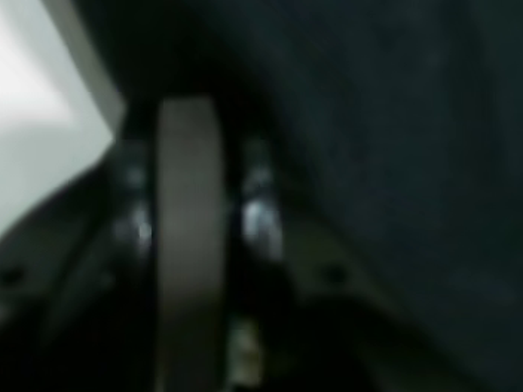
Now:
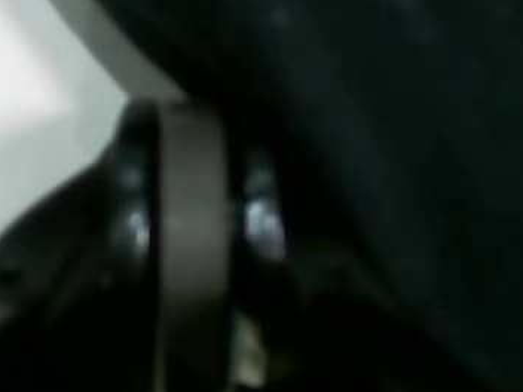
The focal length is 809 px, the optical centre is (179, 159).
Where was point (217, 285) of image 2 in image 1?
on the gripper
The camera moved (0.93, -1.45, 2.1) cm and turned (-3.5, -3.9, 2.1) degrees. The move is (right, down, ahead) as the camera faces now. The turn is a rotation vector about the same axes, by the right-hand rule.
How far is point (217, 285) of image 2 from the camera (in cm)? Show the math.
In image 1: it moves with the camera, so can't triangulate
Depth by eye ≈ 9.7 cm
